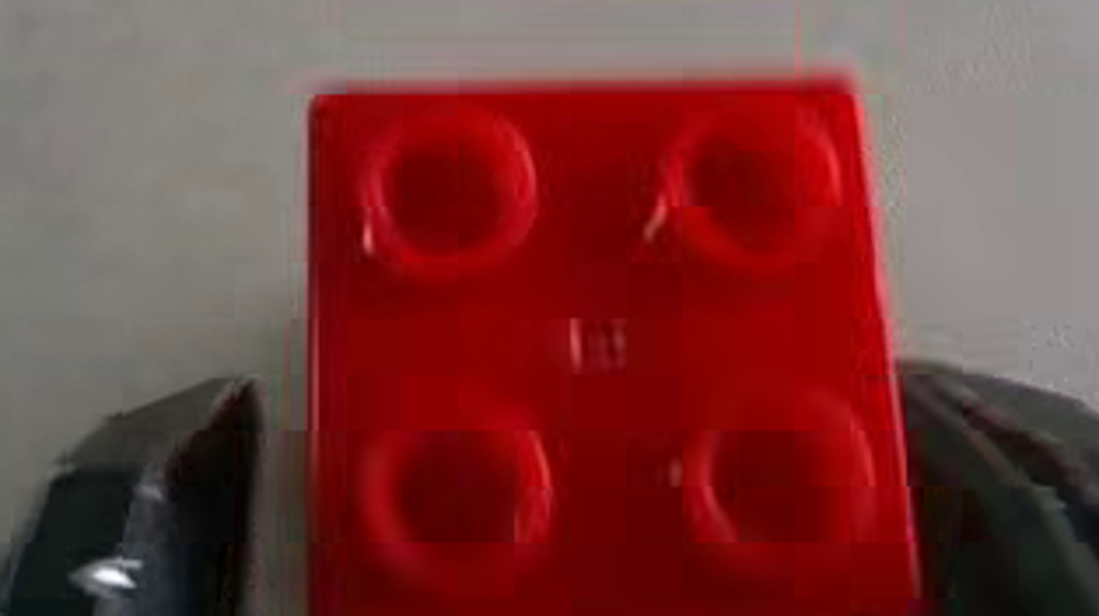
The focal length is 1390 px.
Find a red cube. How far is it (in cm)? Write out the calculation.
Position in the image: (610, 411)
Edge pixels: (313, 374), (890, 360)
Size in the image = sqrt((890 - 313)^2 + (374 - 360)^2) = 577 px
Physical size: about 3.3 cm
Depth = focal length * physical size / size in the image = 1390 * 3.3 / 577 = 7.9 cm
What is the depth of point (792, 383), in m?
0.077
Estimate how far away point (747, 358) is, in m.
0.078
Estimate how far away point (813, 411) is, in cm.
7.6
